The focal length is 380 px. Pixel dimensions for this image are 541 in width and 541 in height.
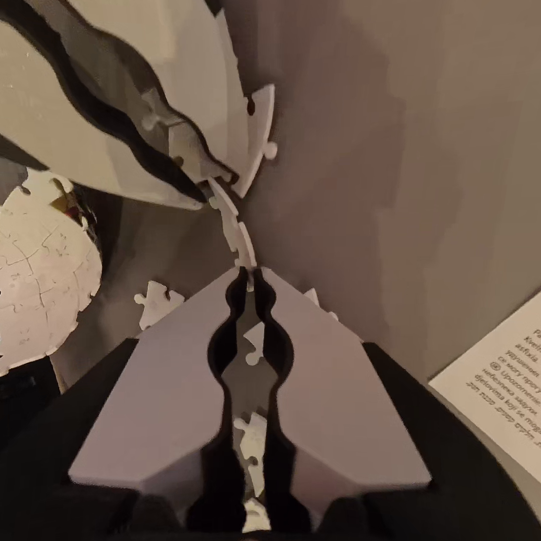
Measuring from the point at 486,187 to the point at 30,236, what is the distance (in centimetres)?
24.0

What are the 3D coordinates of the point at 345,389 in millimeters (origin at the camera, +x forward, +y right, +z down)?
(80, 16, 26)

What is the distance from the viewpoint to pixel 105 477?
0.06 m

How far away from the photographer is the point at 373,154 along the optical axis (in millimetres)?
133

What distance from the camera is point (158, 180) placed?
0.13 m

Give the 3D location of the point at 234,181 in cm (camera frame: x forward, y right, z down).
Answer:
(15.8, -1.5, -3.6)

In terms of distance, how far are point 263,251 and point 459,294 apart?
0.07m

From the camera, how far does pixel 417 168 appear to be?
127 millimetres

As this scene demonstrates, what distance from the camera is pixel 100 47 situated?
0.19 meters

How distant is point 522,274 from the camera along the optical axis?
11.6 cm

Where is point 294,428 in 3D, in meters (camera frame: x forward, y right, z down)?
(0.070, 0.004, 0.031)

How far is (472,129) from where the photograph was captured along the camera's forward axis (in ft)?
0.39

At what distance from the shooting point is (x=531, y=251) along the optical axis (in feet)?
0.38

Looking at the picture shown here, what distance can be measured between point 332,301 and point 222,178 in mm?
68

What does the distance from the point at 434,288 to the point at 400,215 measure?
27 mm

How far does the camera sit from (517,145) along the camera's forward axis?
0.11m
